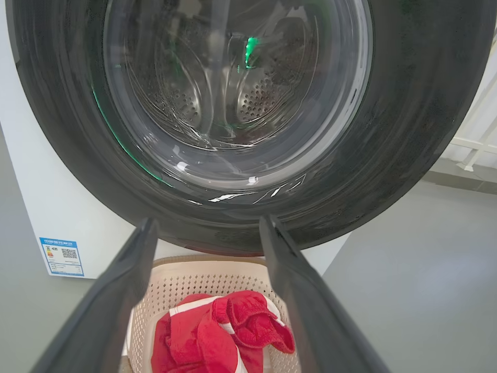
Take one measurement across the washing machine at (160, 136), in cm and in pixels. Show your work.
Actual size: about 52.0 cm
Edge pixels: (4, 136), (451, 136)
Apparent size = 451 - 4 = 447 px
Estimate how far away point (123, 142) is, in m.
0.327
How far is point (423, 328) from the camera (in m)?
0.554
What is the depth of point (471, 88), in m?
0.221
